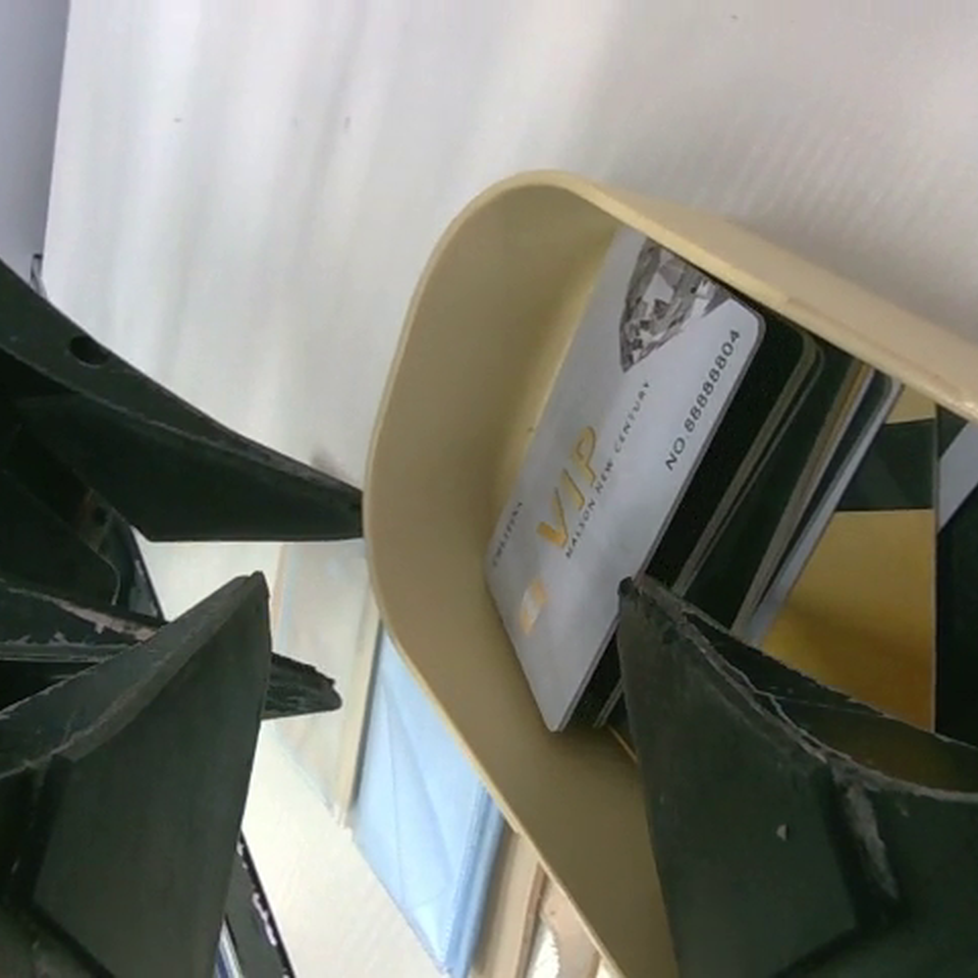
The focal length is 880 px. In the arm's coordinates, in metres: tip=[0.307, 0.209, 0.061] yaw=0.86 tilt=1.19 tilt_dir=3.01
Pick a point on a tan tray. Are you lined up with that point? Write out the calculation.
Tan tray: pixel (506, 284)
Where the gripper would land, going straight down: (577, 580)
Error right in the picture ≈ -0.015 m
Error up in the picture ≈ 0.059 m
Picture right, in the arm's axes = (cos(yaw), sin(yaw)) = (cos(0.86), sin(0.86)) = (0.652, 0.758)
Picture up, in the arm's axes = (-sin(yaw), cos(yaw)) = (-0.758, 0.652)
Move = error right * picture right + error up * picture up = -0.015 * (0.652, 0.758) + 0.059 * (-0.758, 0.652) = (-0.055, 0.027) m
Target = tip + move = (0.307, 0.209) + (-0.055, 0.027) = (0.252, 0.236) m
Length of the move = sqrt((-0.055)^2 + 0.027^2) = 0.061 m
Lined up (within 0.02 m)? 0.061 >= 0.02, so no
